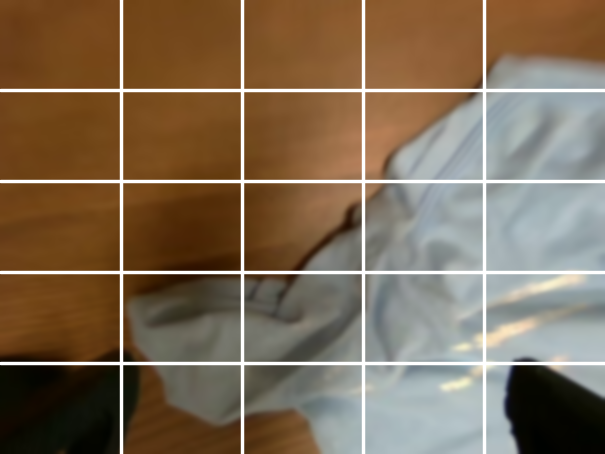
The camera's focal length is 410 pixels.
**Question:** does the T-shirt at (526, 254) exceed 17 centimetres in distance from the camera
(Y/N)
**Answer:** Y.

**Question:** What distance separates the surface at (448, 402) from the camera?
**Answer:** 25.9 centimetres.

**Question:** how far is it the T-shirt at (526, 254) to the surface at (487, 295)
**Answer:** 3.7 centimetres.

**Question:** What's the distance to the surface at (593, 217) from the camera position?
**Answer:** 25.5 centimetres.

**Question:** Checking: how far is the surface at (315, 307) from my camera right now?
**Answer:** 25.5 centimetres.

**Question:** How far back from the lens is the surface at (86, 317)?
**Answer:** 25.6 centimetres.

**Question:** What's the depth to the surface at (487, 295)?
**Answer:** 25.7 centimetres.

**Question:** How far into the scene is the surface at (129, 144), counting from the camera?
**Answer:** 25.2 centimetres.

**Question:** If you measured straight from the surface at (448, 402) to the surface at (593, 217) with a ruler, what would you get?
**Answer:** 15.3 centimetres.

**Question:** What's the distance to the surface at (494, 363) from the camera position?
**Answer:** 25.9 centimetres.

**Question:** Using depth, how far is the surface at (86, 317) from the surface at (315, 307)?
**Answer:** 14.0 centimetres.

